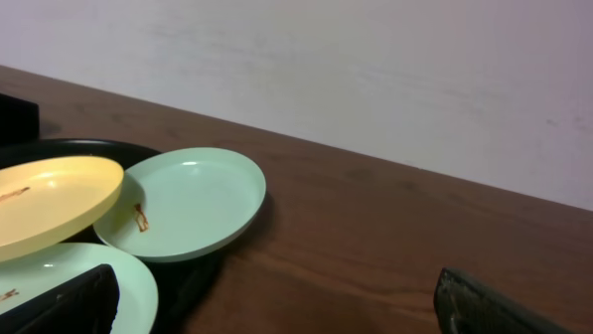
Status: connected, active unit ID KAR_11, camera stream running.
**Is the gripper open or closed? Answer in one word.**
Open

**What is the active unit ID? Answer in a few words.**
KAR_11

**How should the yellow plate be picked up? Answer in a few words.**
Gently, by its rim

**Distance of the plates near (191, 200) from the gripper fingertips?**
Roughly 299 mm

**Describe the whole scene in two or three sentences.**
A dark brown wooden surface stands in front of a plain pale wall. On the left, a yellow dish and two pale green dishes are grouped together by a black object. Dark gripper fingers show at the bottom corners, and the right side of the surface is mostly bare.

